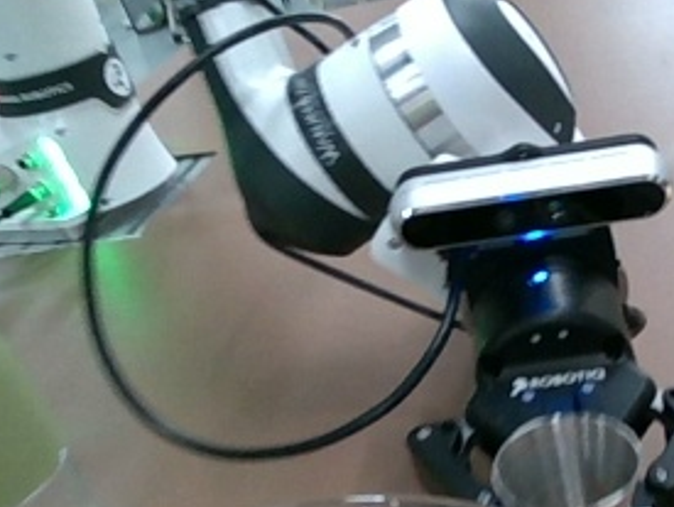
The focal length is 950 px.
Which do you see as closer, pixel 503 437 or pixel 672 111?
pixel 503 437

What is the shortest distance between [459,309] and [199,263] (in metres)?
0.456

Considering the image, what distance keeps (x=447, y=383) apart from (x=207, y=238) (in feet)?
1.169

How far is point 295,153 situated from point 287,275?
332mm

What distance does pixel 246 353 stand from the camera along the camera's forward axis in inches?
26.55

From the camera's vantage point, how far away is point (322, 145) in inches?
17.01

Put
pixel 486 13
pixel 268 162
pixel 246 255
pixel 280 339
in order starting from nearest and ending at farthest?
pixel 486 13 < pixel 268 162 < pixel 280 339 < pixel 246 255

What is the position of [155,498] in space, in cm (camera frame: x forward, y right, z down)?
(56.0, -10.2, 14.1)

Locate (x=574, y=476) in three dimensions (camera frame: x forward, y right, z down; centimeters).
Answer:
(30.2, 7.8, 7.3)

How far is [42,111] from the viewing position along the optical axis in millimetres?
938

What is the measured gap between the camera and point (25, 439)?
1.476ft

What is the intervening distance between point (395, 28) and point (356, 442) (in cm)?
24.2

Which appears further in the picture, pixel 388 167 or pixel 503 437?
pixel 388 167

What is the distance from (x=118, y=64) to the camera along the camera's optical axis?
96.5cm

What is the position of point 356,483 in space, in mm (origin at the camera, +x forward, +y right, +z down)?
(517, 11, 126)

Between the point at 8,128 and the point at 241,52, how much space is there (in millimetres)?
572

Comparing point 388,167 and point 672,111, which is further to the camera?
point 672,111

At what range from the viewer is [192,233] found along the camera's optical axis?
88.9 cm

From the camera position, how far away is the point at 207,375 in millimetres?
662

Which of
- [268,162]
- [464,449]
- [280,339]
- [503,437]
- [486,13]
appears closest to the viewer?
[503,437]

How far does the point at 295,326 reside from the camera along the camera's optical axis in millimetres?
686

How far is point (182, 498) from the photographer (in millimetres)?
552

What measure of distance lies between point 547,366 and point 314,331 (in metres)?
0.334
